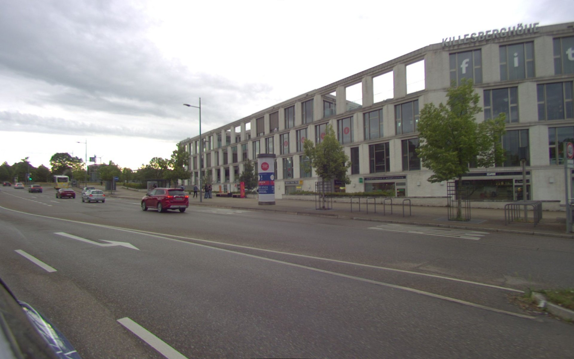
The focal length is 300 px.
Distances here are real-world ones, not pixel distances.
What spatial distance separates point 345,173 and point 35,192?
69.1 m

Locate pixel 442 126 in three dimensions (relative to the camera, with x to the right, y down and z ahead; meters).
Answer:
(7.57, -2.39, 14.13)

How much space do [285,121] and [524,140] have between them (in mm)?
31197

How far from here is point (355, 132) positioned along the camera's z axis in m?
37.2

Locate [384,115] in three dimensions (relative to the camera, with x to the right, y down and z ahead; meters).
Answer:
(11.62, -7.04, 33.98)

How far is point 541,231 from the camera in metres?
10.7

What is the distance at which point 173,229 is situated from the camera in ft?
36.4

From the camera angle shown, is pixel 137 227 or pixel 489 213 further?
pixel 489 213

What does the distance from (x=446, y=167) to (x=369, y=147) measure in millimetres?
23015

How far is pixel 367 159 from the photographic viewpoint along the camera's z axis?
118 ft

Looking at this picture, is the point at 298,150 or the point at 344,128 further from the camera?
the point at 298,150

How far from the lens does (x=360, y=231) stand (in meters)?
11.6

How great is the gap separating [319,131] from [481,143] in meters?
29.8

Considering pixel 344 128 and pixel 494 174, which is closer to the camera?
pixel 494 174

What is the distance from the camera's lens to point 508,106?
28.0 m

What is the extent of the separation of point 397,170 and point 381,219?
19531 millimetres

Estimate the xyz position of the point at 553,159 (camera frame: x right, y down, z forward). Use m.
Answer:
(24.73, -1.70, 27.18)

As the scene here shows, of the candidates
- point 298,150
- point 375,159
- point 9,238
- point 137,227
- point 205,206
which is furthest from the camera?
point 298,150

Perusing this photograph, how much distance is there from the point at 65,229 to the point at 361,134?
31881mm

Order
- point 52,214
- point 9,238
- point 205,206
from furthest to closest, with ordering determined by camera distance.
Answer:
1. point 205,206
2. point 52,214
3. point 9,238

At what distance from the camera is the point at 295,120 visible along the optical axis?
46.3 meters

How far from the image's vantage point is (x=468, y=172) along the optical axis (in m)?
15.1

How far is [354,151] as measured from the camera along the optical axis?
3798 cm
